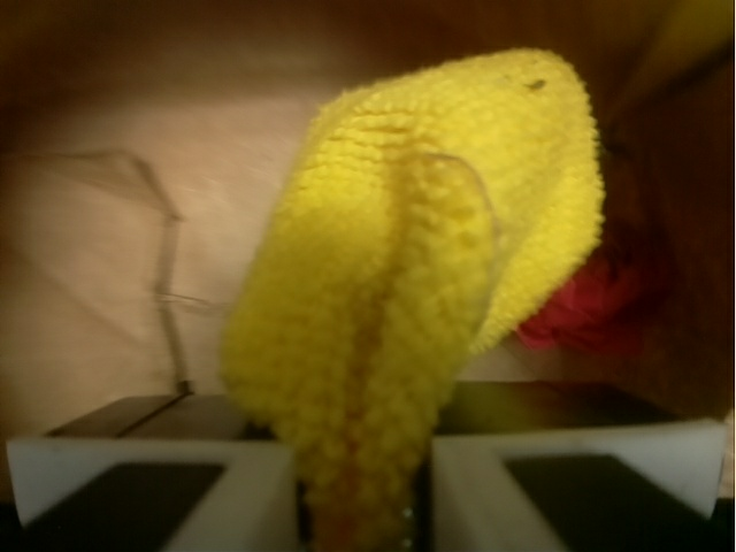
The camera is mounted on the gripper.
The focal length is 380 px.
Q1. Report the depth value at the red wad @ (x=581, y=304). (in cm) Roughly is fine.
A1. ~12 centimetres.

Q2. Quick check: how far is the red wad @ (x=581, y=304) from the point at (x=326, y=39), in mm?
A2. ~116 millimetres.

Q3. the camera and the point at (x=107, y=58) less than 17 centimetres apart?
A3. Yep.

